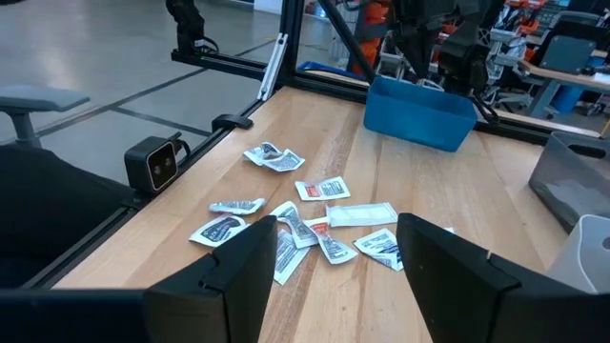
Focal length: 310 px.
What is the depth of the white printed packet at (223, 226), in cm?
30.3
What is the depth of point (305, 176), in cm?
40.4
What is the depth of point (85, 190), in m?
0.570
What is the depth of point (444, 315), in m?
0.077
